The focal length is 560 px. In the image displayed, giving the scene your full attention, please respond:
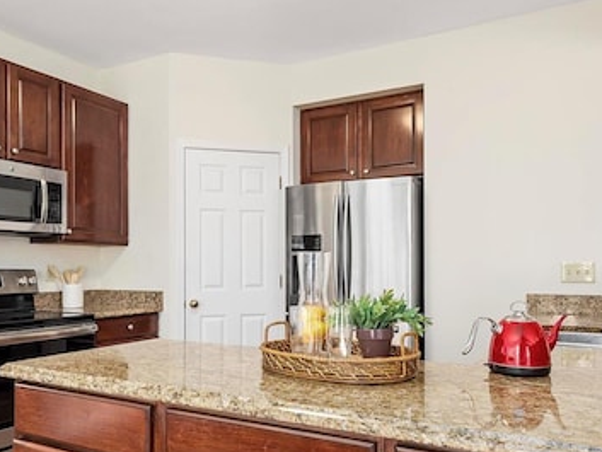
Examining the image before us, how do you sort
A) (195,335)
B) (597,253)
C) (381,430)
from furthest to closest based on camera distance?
(195,335)
(597,253)
(381,430)

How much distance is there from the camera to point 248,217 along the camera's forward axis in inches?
161

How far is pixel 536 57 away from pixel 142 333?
9.83ft

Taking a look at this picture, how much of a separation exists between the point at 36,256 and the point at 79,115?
99 centimetres

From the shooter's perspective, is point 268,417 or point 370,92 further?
point 370,92

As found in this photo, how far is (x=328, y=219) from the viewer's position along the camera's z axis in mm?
3736

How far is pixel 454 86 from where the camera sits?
3657mm

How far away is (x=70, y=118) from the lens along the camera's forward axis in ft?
11.8

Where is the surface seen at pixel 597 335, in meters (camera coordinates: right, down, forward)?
(1.32, 0.49, 2.55)

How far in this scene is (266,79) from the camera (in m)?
4.24

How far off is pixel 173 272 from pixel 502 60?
2.47 meters

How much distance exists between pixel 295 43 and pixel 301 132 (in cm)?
70

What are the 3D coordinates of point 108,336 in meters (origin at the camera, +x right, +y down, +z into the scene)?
(-1.22, 0.70, 3.48)

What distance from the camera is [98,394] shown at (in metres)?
1.29

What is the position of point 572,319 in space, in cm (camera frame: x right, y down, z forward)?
(148, 52, 313)

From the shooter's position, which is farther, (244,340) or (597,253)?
(244,340)

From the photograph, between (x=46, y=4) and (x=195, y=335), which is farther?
(x=195, y=335)

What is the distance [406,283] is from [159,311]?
5.51ft

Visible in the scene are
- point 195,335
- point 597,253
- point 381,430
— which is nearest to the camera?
point 381,430

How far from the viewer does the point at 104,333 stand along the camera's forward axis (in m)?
3.46

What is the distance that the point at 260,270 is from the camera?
161 inches

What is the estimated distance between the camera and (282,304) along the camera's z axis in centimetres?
411

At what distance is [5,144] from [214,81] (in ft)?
4.90
